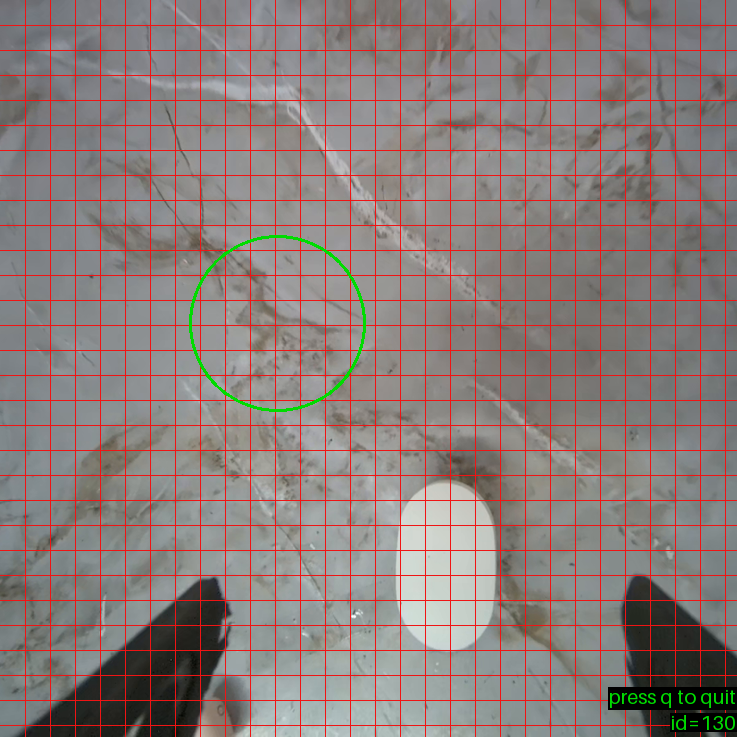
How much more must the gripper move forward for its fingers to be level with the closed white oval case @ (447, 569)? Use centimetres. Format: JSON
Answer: {"result_cm": 5.3}
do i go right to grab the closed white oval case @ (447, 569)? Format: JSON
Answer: {"result": true}
